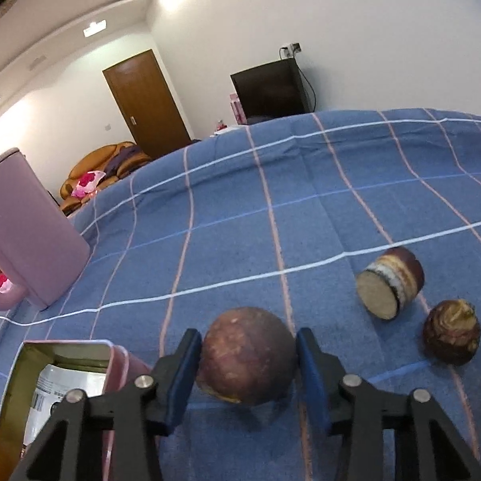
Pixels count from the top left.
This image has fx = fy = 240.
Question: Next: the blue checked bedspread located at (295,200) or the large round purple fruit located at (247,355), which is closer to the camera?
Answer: The large round purple fruit

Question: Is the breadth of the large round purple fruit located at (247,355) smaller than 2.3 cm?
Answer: No

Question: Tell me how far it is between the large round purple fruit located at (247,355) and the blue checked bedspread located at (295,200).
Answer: Around 18.7 cm

